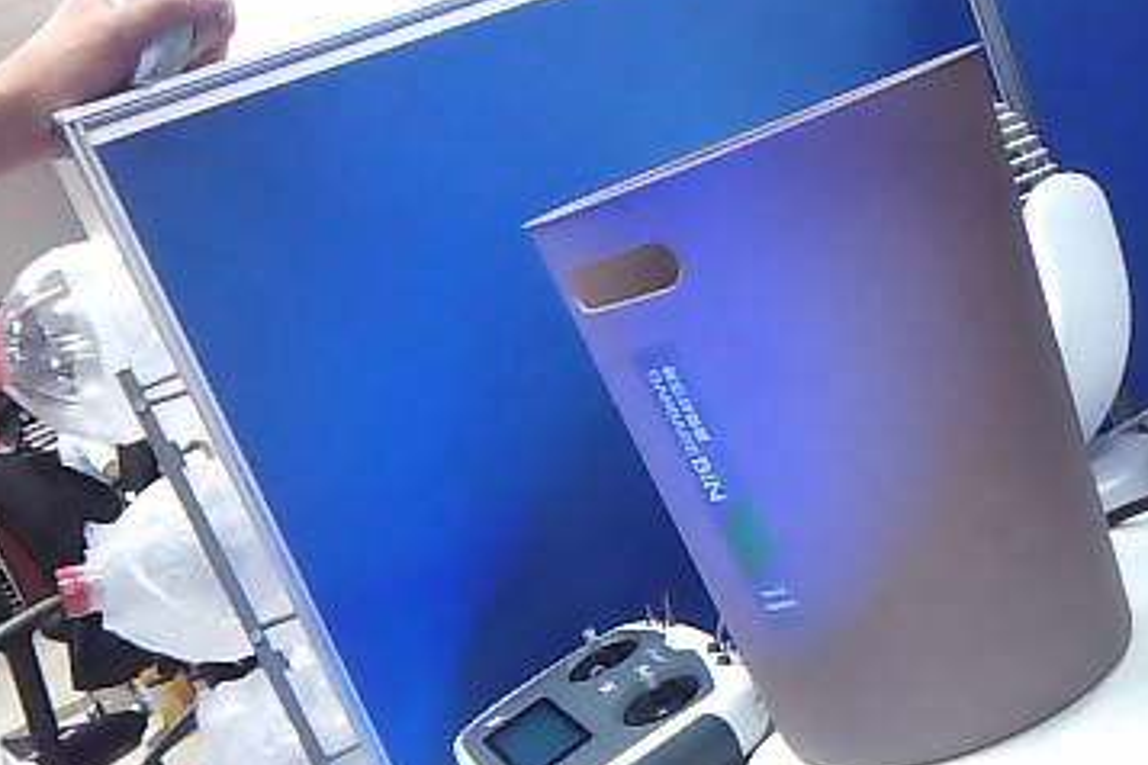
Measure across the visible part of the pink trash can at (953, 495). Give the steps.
Actual span: about 25.8 cm
Edges: (770, 123), (1060, 712)
Span in pixels = sqrt((1060 - 770)^2 + (712 - 123)^2) = 657 px
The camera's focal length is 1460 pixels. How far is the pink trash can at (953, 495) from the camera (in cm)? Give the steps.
Depth = focal length * actual span / span in pixels = 1460 * 25.8 / 657 = 57.3 cm
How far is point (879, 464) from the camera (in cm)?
54.4
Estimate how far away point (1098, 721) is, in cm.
56.9
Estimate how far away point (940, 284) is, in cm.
53.4
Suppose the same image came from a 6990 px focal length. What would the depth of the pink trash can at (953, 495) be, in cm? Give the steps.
Depth = focal length * actual span / span in pixels = 6990 * 25.8 / 657 = 274.5 cm
